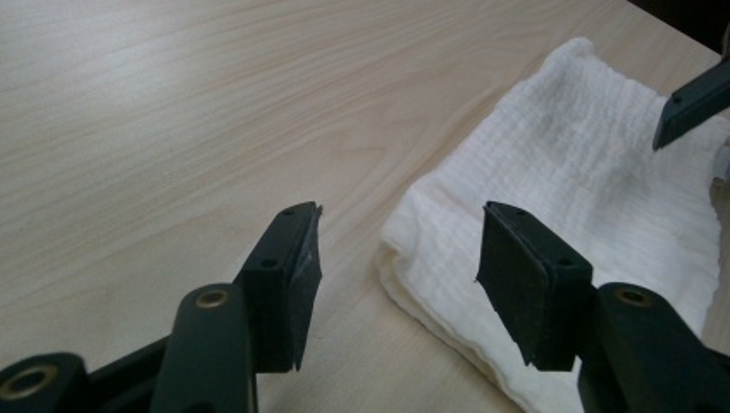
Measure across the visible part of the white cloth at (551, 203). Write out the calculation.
Physical span ≈ 14.7 cm
Endpoints: (470, 136), (701, 327)
Span in the image = √((701 − 470)² + (327 − 136)²) = 300 px
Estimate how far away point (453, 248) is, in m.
0.165
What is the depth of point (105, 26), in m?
0.197
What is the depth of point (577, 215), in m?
0.205
